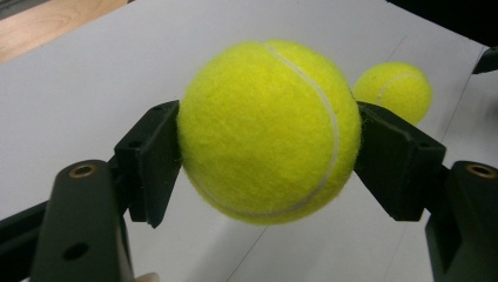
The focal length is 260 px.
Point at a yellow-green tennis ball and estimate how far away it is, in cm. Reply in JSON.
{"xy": [392, 86], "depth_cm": 21.4}
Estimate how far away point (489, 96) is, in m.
0.312
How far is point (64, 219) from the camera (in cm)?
5.5
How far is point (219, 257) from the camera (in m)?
0.186
